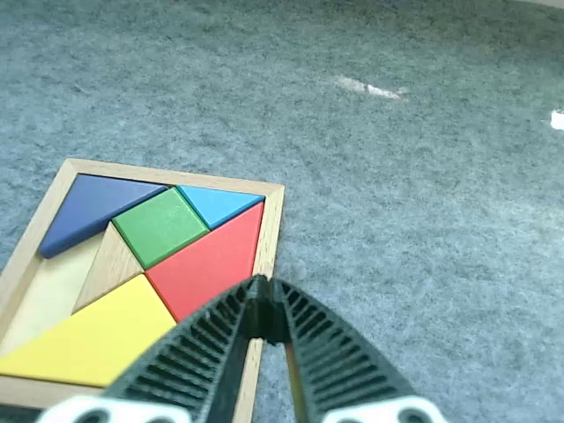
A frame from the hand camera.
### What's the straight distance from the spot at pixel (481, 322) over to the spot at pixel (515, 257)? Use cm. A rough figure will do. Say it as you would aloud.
Four centimetres

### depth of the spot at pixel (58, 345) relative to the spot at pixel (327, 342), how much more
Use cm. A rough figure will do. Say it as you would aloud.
Seven centimetres

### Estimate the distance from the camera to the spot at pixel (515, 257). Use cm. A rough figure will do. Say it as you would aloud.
Twenty-one centimetres

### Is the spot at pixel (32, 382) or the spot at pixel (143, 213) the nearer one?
The spot at pixel (32, 382)

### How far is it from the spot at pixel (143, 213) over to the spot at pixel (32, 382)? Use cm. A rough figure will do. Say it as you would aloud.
Eight centimetres

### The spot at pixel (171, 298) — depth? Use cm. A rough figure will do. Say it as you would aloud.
Eighteen centimetres

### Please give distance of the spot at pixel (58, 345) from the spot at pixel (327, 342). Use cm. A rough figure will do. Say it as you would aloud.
Thirteen centimetres

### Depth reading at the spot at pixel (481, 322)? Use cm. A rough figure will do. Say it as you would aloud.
Nineteen centimetres

